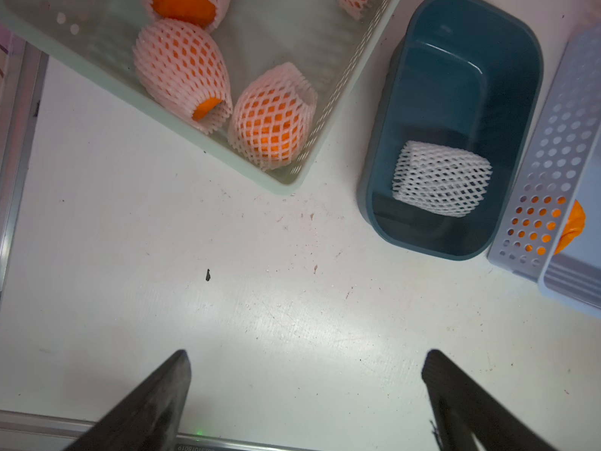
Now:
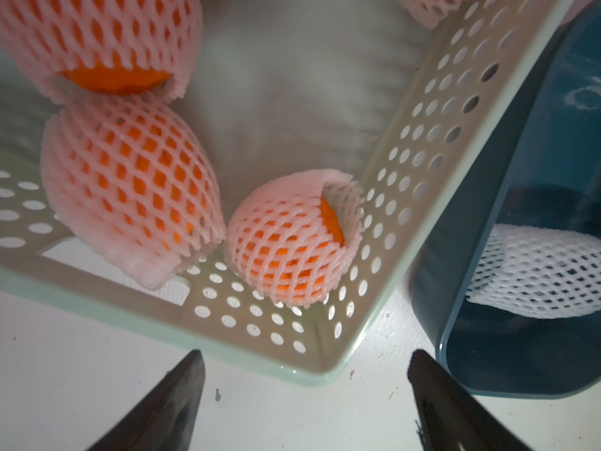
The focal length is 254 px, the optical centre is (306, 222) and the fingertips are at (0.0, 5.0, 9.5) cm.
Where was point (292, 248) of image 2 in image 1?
[277, 106]
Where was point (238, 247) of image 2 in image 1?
[239, 116]
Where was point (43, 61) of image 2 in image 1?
out of view
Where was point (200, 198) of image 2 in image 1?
[220, 80]
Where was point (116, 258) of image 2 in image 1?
[175, 99]
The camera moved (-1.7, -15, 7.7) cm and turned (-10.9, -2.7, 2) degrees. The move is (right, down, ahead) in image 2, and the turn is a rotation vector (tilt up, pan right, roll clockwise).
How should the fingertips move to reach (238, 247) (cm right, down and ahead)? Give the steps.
In image 1: (239, 116)
Lens distortion: small
Corrected for the turn = (239, 116) rotated by (10.9, 2.7, -2) degrees = (240, 58)
Disparity in y = 58 - 247 = -189 px
Pixels from centre = 58 - 222 = -164 px
Depth = (focal length * move down - pixels from centre * move ahead) / disparity = (254 * (-15) - (-164) * 7.7) / (-189) = (-3810 - (-1262.8)) / (-189) = -2547.2 / (-189) = 13.5 cm
Right of the camera = (x - centre x) * depth / focal length = (238 - 306) * 13.5 / 254 = -3.6 cm
Down from the camera = (y - centre y) * depth / focal length = (247 - 222) * 13.5 / 254 = 1.3 cm
From the fingertips = (right, down, depth) - fingertips = (-3.6, 1.3, 13.5) - (0.0, 5.0, 9.5) = (-3.6, -3.7, 4.0) cm
Between the fingers? no
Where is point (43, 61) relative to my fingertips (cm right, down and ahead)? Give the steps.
In image 1: out of view, so can't triangulate
Depth ≈ 9.4 cm
Right of the camera ≈ -9.8 cm
Down from the camera ≈ -5.6 cm
From the fingertips = (right, down, depth) - fingertips = (-9.8, -5.6, 9.4) - (0.0, 5.0, 9.5) = (-9.8, -10.6, -0.1) cm
Between the fingers? no
